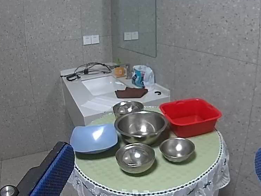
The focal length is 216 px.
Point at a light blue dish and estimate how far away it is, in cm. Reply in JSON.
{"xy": [94, 138], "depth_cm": 74.5}
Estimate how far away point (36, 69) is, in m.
1.906
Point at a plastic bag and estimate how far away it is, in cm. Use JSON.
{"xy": [144, 77], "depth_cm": 158.3}
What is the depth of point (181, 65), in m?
1.340
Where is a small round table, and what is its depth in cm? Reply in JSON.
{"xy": [191, 180], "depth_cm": 61.7}
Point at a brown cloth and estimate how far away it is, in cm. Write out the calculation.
Position in the image: (131, 93)
Edges: (115, 93), (147, 93)
Apparent size = 147 − 115 = 32 px
True size ≈ 23.4 cm
Depth = focal length × true size / apparent size = 216 × 23.4 / 32 = 157.9 cm
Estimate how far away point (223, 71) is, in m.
1.051
